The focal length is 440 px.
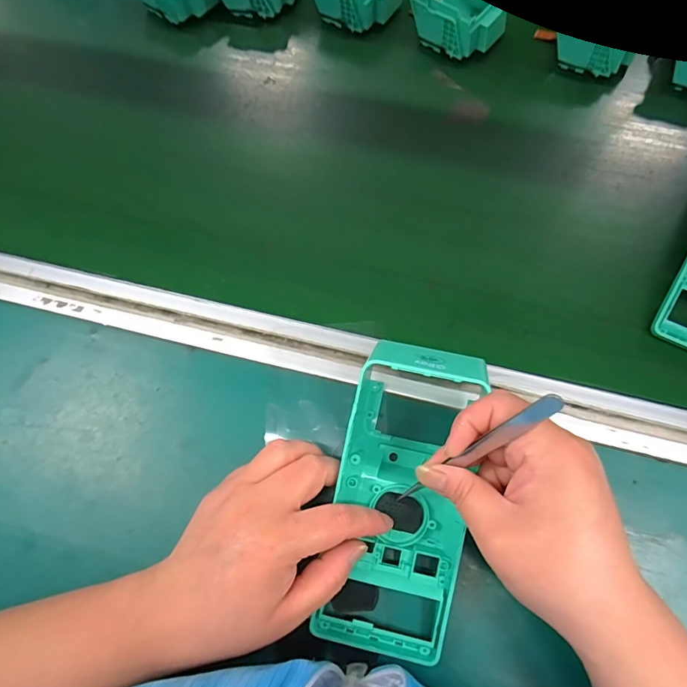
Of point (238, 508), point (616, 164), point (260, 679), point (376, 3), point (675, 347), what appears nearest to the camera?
point (260, 679)

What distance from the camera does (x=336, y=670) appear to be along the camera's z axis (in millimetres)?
213

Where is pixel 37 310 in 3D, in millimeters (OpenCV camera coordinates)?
(-242, -23, 378)

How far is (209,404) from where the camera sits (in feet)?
1.077

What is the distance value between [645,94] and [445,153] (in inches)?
8.10

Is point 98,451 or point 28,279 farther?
point 28,279

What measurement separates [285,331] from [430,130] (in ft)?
0.768

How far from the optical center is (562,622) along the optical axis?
0.177 m

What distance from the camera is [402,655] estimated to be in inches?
9.71

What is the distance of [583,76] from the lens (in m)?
0.420

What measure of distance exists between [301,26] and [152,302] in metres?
0.341

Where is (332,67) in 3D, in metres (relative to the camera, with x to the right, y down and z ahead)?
(-0.007, -0.269, 0.455)

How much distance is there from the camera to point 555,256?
0.350m

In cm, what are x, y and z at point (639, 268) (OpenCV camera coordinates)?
(24.1, -5.9, 33.7)

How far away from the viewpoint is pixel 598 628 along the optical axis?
16.7 centimetres

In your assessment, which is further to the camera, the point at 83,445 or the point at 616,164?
the point at 616,164

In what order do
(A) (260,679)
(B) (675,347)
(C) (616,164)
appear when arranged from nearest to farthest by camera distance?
1. (A) (260,679)
2. (B) (675,347)
3. (C) (616,164)

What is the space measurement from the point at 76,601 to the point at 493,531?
227 mm

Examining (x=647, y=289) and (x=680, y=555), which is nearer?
(x=680, y=555)

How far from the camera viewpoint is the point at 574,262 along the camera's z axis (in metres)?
0.345

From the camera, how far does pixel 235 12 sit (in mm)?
483

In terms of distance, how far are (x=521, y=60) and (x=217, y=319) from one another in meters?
0.382

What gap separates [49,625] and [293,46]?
528 millimetres
